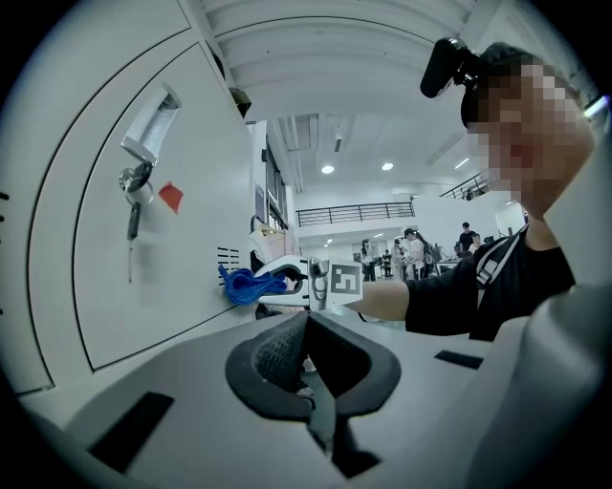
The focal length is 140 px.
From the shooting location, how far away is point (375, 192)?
582.7 cm

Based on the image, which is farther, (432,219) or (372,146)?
(432,219)

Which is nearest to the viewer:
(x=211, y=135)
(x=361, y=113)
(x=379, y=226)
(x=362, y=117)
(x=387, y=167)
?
(x=211, y=135)

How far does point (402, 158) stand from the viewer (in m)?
4.335

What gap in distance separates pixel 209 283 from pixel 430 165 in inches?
296.17

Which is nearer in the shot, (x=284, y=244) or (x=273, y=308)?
(x=273, y=308)

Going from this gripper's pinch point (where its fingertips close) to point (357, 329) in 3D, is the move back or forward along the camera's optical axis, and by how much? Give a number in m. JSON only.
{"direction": "back", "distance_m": 0.031}

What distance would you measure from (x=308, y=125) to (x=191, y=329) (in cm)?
459.5

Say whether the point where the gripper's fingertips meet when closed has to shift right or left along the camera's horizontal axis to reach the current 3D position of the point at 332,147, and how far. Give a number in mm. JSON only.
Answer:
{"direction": "right", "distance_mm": 804}

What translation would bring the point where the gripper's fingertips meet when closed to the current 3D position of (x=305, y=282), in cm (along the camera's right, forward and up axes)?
(-1.0, 15.0, -1.8)

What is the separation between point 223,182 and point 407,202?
7.454 metres

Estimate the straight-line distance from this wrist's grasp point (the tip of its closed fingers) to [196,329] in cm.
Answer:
14.4

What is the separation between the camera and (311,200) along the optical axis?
5.611 metres

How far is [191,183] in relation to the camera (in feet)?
0.488

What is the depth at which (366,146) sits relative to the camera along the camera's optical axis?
13.103 ft

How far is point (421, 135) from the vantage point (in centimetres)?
323.8

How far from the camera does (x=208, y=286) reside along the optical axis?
0.169 metres

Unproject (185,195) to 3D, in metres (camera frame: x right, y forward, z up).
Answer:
(-0.145, 0.140, 0.058)

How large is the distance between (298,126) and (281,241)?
3.904 metres

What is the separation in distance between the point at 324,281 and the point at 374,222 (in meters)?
6.307

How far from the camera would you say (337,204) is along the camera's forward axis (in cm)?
566.0

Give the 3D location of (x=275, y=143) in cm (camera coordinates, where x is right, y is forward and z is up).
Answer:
(-78.8, 324.6, 257.5)

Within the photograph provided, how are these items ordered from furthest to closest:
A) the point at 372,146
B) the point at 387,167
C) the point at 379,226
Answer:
the point at 379,226, the point at 387,167, the point at 372,146

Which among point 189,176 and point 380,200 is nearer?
point 189,176

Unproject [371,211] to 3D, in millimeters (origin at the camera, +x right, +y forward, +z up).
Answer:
(2785, 5815, 1373)

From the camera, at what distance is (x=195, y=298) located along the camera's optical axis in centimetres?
14.0

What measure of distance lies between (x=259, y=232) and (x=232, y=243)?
664 mm
